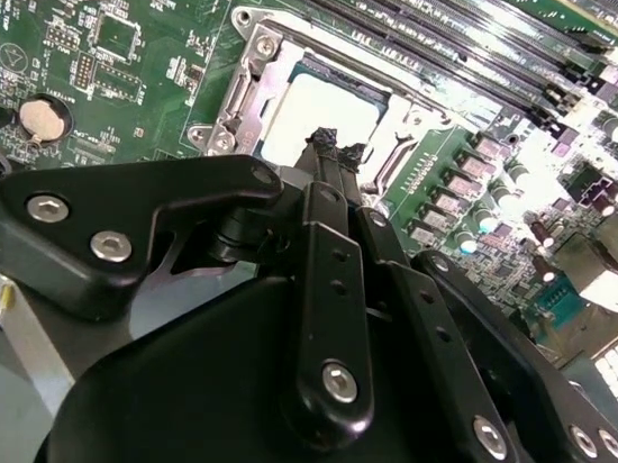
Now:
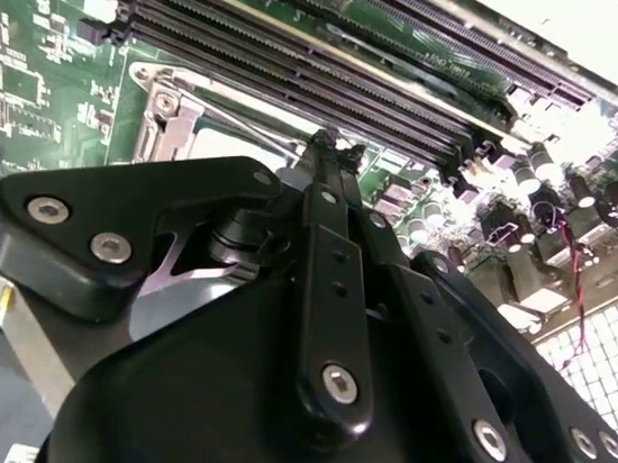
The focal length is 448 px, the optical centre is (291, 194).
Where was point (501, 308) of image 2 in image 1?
[604, 275]
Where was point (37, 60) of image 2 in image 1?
[140, 8]
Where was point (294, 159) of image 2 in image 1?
[388, 108]
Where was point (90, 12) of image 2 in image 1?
out of view
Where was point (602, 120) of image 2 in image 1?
out of view
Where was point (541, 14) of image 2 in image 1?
out of view
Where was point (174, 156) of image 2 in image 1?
[264, 111]
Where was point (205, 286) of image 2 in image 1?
hidden
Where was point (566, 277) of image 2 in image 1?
out of view
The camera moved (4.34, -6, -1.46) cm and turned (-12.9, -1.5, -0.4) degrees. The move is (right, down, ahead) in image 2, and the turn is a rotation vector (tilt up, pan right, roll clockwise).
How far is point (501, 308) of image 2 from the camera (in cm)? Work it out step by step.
Match in image 1: (604, 275)
Lens distortion: small
Without the rotation = (604, 275) rotated by (12.9, 1.5, 0.4) degrees = (616, 176)
Parallax in y = 176 − 308 = -132 px
Pixels from centre = 176 − 194 = -18 px
Depth = (focal length × move down − pixels from centre × move ahead) ÷ parallax = (448 × (-6) − (-18) × (-1.46)) ÷ (-132) = (-2688 − 26.28) ÷ (-132) = -2714.28 ÷ (-132) = 20.6 cm
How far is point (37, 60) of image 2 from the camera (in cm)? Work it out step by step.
Match in image 1: (140, 8)
Lens distortion: small
Without the rotation = (140, 8) rotated by (12.9, 1.5, 0.4) degrees = (136, -124)
Parallax in y = -124 − 60 = -184 px
Pixels from centre = -124 − 194 = -318 px
Depth = (focal length × move down − pixels from centre × move ahead) ÷ parallax = (448 × (-6) − (-318) × (-1.46)) ÷ (-184) = (-2688 − 464.28) ÷ (-184) = -3152.28 ÷ (-184) = 17.1 cm
